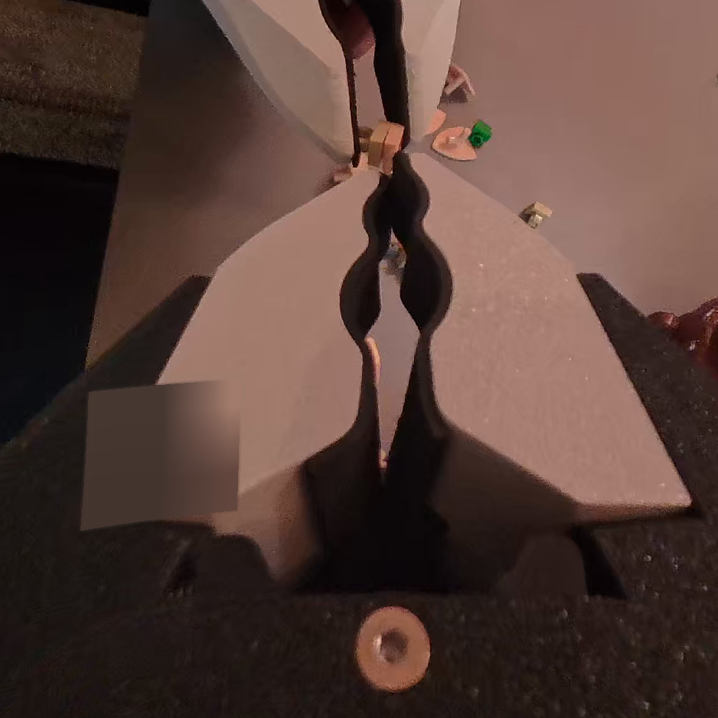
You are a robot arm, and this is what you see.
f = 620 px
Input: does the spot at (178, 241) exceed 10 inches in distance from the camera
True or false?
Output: False.
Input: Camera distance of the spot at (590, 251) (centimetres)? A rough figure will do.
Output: The spot at (590, 251) sits about 25 centimetres away.
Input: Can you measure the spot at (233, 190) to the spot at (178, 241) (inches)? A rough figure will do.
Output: Around 1 inch.
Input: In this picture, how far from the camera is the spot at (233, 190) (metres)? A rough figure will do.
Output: 0.20 metres or so.
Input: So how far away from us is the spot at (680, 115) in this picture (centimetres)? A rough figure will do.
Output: 30 centimetres from the camera.
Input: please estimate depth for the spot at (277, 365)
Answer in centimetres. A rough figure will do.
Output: 8 centimetres.
